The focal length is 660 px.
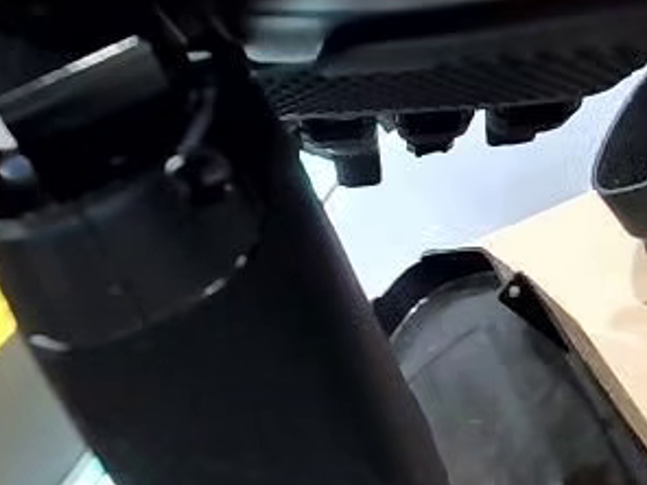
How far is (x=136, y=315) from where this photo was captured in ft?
0.18

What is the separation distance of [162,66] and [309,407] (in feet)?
0.11

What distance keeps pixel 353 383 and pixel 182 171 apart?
0.03 m

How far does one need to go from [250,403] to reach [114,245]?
0.02 m

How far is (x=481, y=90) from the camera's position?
0.07m

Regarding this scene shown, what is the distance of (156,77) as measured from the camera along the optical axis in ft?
0.18

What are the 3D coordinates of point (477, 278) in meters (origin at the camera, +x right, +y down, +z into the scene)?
(0.086, 0.020, 0.360)

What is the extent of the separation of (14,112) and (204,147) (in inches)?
0.63

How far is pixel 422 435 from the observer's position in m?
0.07

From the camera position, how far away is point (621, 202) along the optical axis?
26.4 centimetres

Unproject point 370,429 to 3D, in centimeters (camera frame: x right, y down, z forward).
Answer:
(0.5, 1.9, 6.4)

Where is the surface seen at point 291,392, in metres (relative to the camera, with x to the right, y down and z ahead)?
(-0.003, 0.014, 0.061)

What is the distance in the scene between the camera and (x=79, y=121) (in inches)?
2.22

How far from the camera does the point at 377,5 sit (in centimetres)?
5.4

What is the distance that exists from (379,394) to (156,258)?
2.6 cm

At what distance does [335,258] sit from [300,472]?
2.1cm

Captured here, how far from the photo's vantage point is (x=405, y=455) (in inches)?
2.63

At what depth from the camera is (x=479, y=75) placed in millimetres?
66
